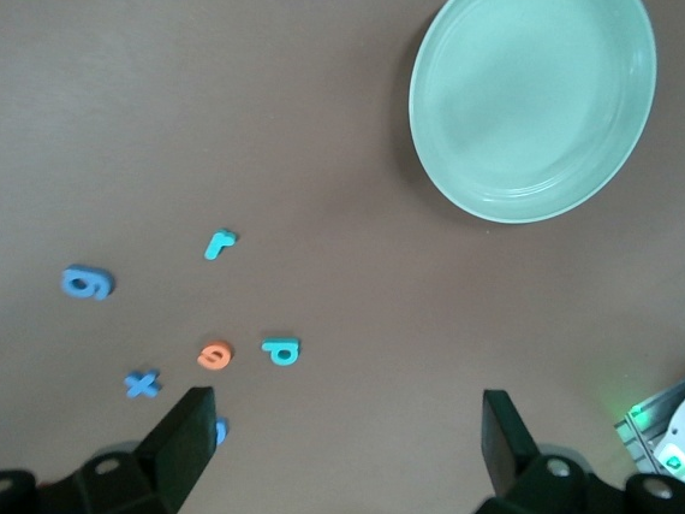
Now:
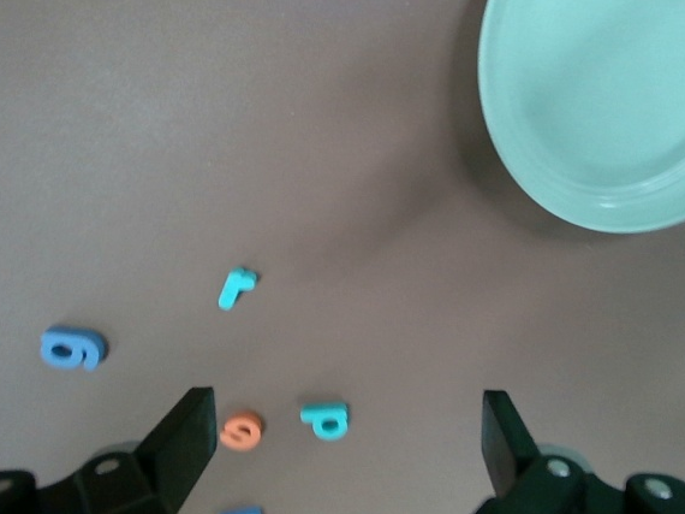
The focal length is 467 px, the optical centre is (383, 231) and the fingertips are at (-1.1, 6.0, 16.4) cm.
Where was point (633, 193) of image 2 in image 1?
[520, 194]
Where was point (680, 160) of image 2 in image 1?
[556, 173]
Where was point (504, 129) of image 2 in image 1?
[425, 141]
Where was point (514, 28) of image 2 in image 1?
[439, 69]
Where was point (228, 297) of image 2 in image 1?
[212, 251]
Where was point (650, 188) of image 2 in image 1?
[532, 191]
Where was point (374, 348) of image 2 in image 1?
[322, 297]
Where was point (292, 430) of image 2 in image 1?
[255, 356]
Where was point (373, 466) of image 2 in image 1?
[315, 388]
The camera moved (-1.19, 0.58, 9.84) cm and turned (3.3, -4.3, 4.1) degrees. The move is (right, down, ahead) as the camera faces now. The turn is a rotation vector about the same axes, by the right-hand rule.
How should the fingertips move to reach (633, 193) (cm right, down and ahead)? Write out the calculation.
Match in image 1: (520, 194)
Lens distortion: small
Corrected for the turn = (520, 194) rotated by (-3.3, 4.3, -4.1) degrees = (556, 209)
Shift in x = 556 - 633 = -77 px
Pixels from centre = 556 - 383 = 173 px
Depth = (focal length · move right - pixels from centre · move ahead) / shift = (467 · (-1.19) - 173 · 9.84) / (-77) = (-555.73 - 1702.32) / (-77) = -2258.05 / (-77) = 29.3 cm
Right of the camera ≈ 15.8 cm
Down from the camera ≈ -2.5 cm
From the fingertips = (right, down, depth) - fingertips = (15.8, -2.5, 29.3) - (-1.1, 6.0, 16.4) = (16.9, -8.5, 12.9) cm
Would closing now pinch that exact spot? no
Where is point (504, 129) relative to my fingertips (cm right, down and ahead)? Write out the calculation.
Match in image 1: (425, 141)
Lens distortion: small
Corrected for the turn = (425, 141) rotated by (-3.3, 4.3, -4.1) degrees = (454, 164)
Shift in x = 454 - 504 = -50 px
Pixels from centre = 454 - 383 = 71 px
Depth = (focal length · move right - pixels from centre · move ahead) / shift = (467 · (-1.19) - 71 · 9.84) / (-50) = (-555.73 - 698.64) / (-50) = -1254.37 / (-50) = 25.1 cm
Right of the camera = (x - centre x) · depth / focal length = (504 - 383) · 25.1 / 467 = 6.5 cm
Down from the camera = (y - centre y) · depth / focal length = (129 - 231) · 25.1 / 467 = -5.5 cm
From the fingertips = (right, down, depth) - fingertips = (6.5, -5.5, 25.1) - (-1.1, 6.0, 16.4) = (7.6, -11.5, 8.7) cm
Would closing now pinch that exact spot? no
